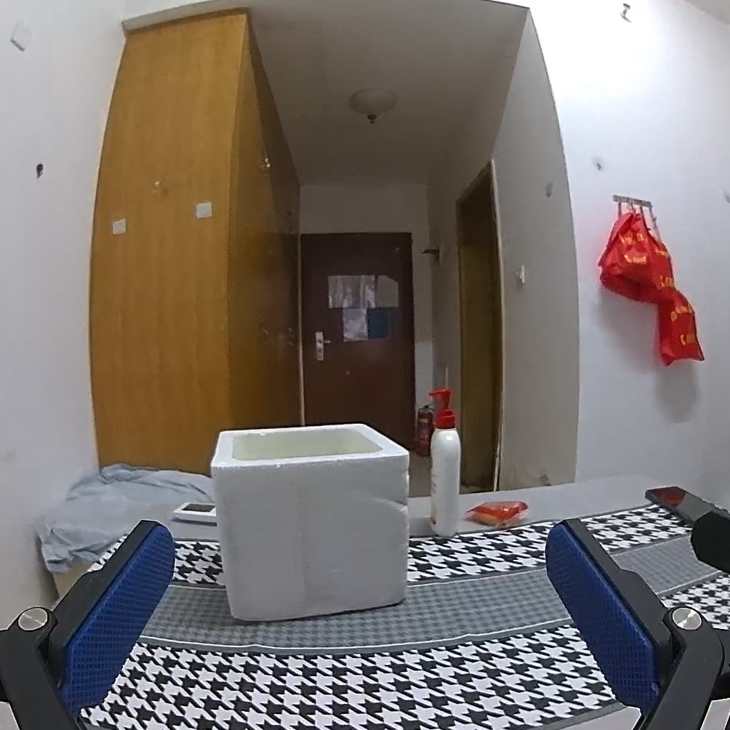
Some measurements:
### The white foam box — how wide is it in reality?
17.7 centimetres

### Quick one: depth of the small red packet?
60.4 centimetres

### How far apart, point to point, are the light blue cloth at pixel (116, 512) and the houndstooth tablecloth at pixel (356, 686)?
124.2 centimetres

